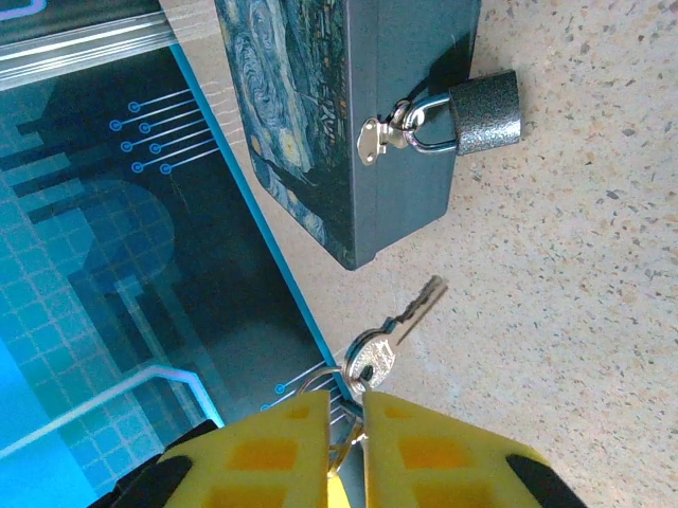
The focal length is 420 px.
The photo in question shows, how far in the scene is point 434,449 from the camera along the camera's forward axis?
0.234ft

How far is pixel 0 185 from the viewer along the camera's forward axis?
23.95 inches

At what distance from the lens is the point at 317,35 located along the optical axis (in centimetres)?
16.2

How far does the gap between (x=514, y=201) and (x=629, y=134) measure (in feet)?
0.215

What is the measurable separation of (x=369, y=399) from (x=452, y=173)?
185mm

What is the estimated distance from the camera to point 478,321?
288 millimetres

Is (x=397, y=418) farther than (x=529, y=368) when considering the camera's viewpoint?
No

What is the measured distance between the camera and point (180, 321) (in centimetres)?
69.3

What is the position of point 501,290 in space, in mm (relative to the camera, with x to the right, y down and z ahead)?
(98, 20, 253)

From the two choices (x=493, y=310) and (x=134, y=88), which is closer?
(x=493, y=310)

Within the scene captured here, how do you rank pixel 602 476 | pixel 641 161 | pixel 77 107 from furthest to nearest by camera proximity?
pixel 77 107 > pixel 602 476 > pixel 641 161

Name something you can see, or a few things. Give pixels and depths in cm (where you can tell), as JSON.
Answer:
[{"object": "key", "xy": [412, 313]}, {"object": "dark blue box", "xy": [397, 180], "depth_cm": 21.3}, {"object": "speckled table", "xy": [572, 319], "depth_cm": 21.5}]

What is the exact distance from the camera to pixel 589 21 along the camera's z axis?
147mm

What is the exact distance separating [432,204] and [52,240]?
626 millimetres

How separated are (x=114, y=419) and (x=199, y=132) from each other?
0.492 m

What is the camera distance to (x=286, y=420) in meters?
0.076

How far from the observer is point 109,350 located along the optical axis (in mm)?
651

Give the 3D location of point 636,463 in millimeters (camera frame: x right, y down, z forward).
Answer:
(160, 111, 222)
